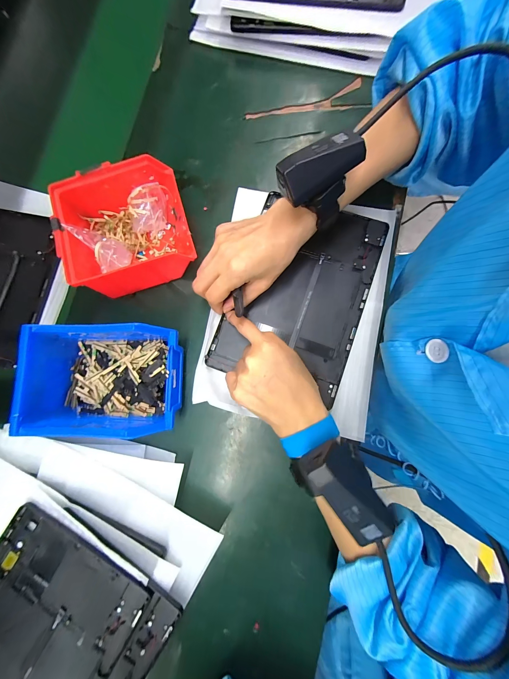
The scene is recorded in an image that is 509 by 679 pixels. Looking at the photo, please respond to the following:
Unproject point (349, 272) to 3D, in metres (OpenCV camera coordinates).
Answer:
(0.116, -0.082, 0.291)

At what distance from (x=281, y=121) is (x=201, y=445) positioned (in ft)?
1.44

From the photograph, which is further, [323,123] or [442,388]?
[323,123]

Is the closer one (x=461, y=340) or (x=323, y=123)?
(x=461, y=340)

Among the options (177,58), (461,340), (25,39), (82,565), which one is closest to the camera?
(461,340)

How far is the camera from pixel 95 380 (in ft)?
0.87

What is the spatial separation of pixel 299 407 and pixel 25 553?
0.988ft

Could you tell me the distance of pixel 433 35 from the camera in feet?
0.60

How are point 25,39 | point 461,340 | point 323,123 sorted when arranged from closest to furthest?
point 461,340 < point 323,123 < point 25,39

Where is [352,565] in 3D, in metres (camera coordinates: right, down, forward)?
(0.081, 0.187, 0.197)

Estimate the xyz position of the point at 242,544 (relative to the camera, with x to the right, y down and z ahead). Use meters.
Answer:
(-0.013, 0.226, 0.261)

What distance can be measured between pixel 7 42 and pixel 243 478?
89.4 centimetres

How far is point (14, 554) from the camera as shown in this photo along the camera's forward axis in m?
0.23

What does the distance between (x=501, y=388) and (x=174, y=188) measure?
0.35 metres

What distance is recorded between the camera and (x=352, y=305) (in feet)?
0.94

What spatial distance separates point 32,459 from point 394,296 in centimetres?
43.8

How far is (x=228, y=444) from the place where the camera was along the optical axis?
0.28 m

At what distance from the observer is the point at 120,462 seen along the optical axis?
245mm

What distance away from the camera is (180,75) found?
34.8cm

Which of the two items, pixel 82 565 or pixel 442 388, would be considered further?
pixel 82 565

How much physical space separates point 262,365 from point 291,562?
0.22m

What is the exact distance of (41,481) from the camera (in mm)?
244

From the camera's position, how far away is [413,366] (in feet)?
0.70
